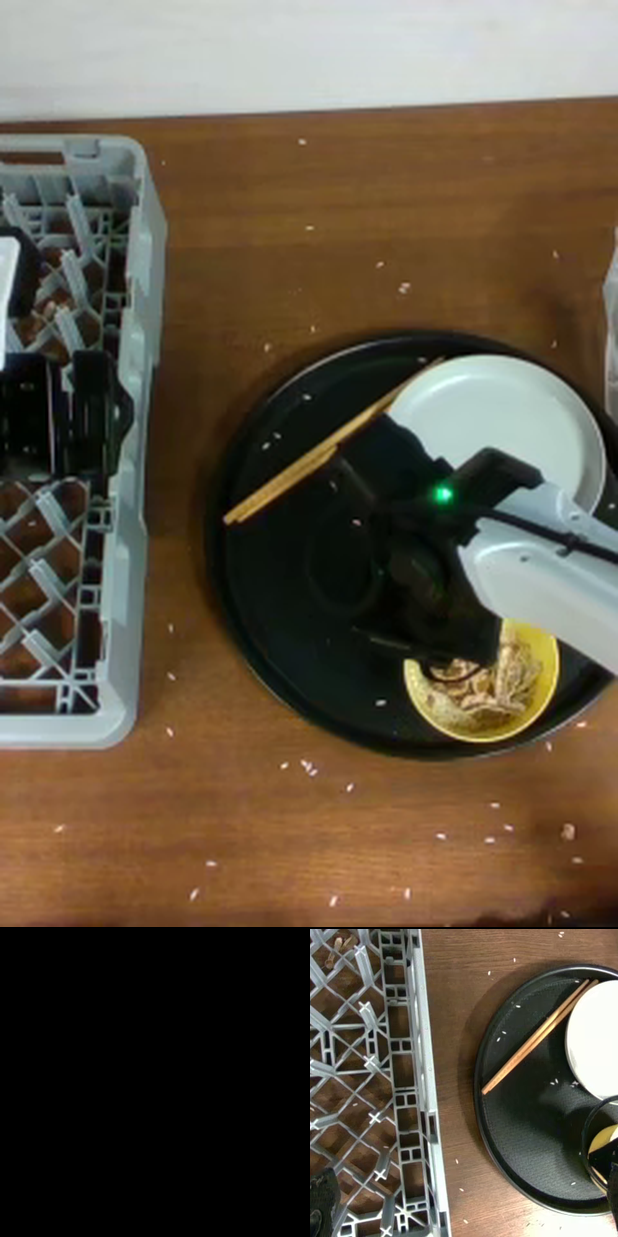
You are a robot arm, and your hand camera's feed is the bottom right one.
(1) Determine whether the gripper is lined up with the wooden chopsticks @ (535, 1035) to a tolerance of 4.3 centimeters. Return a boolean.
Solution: False
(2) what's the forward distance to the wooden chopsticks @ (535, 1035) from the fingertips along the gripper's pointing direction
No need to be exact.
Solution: 0.32 meters.
